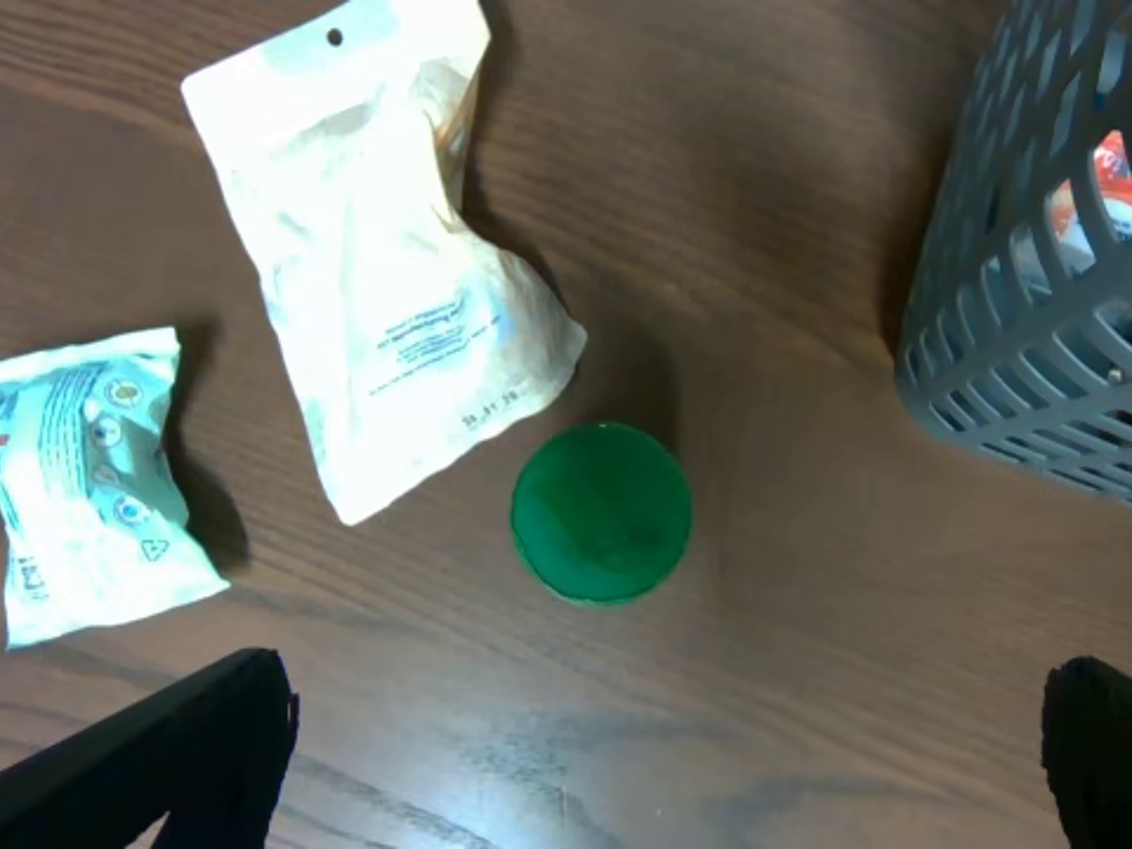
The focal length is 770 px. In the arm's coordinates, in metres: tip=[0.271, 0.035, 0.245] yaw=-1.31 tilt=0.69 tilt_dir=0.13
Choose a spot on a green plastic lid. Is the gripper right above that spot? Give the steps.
Green plastic lid: pixel (600, 517)
Where the gripper would land: (605, 629)
Offset right in the image ≈ -0.006 m
Offset up in the image ≈ 0.041 m
Image right, in the arm's axes = (cos(yaw), sin(yaw)) = (cos(-1.31), sin(-1.31)) = (0.258, -0.966)
Image up, in the arm's axes = (-sin(yaw), cos(yaw)) = (0.966, 0.258)
Move = offset right × image right + offset up × image up = -0.006 × (0.258, -0.966) + 0.041 × (0.966, 0.258) = (0.038, 0.016) m
Target = tip + move = (0.271, 0.035) + (0.038, 0.016) = (0.309, 0.051) m
Distance to move = √(0.038² + 0.016²) = 0.041 m
Lined up (within 0.02 m)? 0.041 ≥ 0.02, so no
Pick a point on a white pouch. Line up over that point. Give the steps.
White pouch: pixel (107, 557)
Where the gripper would land: (605, 629)
Offset right in the image ≈ -0.195 m
Offset up in the image ≈ 0.026 m
Image right, in the arm's axes = (cos(yaw), sin(yaw)) = (cos(-1.31), sin(-1.31)) = (0.258, -0.966)
Image up, in the arm's axes = (-sin(yaw), cos(yaw)) = (0.966, 0.258)
Move = offset right × image right + offset up × image up = -0.195 × (0.258, -0.966) + 0.026 × (0.966, 0.258) = (-0.025, 0.195) m
Target = tip + move = (0.271, 0.035) + (-0.025, 0.195) = (0.246, 0.230) m
Distance to move = √((-0.025)² + 0.195²) = 0.197 m
Lined up already (within 0.02 m)? 0.197 ≥ 0.02, so no
